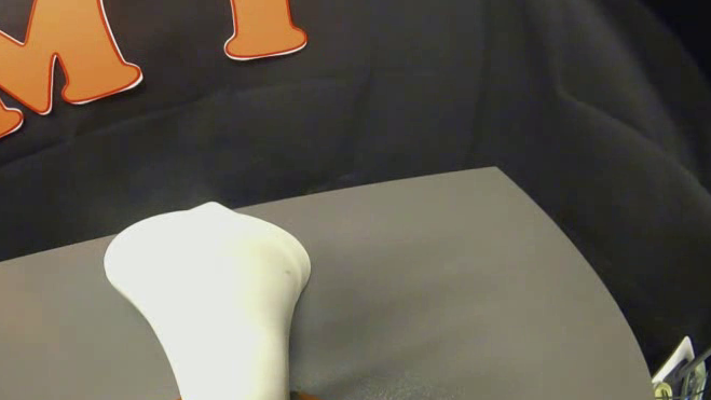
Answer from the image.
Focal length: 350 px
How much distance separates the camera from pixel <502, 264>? 0.215 m from the camera.
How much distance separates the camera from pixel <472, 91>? 0.938 m from the camera.
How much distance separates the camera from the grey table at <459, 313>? 0.181 m from the camera.
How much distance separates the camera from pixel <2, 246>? 0.505 m from the camera.
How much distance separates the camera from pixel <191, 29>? 0.529 m from the camera.
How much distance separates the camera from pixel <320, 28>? 0.665 m from the camera.
